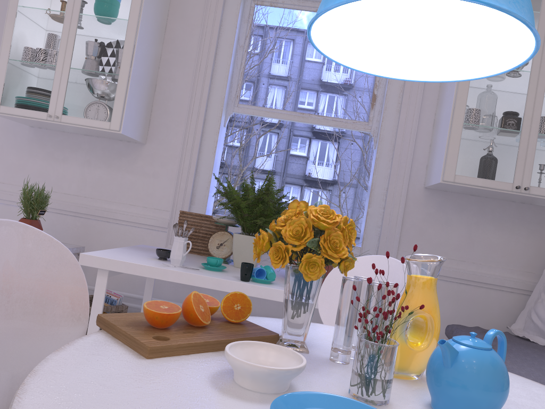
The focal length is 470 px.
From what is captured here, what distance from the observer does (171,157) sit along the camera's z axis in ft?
10.1

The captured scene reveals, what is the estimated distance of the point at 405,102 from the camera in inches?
116

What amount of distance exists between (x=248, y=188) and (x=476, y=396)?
5.44 ft

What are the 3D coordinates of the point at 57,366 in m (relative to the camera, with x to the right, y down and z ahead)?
(-0.35, 0.26, 0.76)

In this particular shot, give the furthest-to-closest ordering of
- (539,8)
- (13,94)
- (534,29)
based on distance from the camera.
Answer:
(13,94) > (539,8) > (534,29)

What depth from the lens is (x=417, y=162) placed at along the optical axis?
9.58 feet

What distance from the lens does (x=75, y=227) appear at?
10.2 ft

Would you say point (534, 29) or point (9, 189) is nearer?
point (534, 29)

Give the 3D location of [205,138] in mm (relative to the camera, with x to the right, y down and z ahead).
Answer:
(-437, -434, 3091)

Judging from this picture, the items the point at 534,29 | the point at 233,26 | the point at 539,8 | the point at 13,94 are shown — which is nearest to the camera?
the point at 534,29

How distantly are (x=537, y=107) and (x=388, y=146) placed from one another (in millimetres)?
841

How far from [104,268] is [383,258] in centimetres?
118

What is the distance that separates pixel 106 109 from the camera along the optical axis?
8.89 ft

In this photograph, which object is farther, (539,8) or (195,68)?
(195,68)

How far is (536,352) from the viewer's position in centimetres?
221

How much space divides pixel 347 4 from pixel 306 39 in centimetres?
188

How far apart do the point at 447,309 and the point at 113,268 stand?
6.49 feet

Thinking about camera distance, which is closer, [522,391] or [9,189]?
[522,391]

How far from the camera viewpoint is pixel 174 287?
9.98 feet

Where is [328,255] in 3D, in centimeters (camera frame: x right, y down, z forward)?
(12, 11, 101)

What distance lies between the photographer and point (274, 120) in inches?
252

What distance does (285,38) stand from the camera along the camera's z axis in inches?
125

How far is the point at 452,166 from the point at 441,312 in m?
0.94
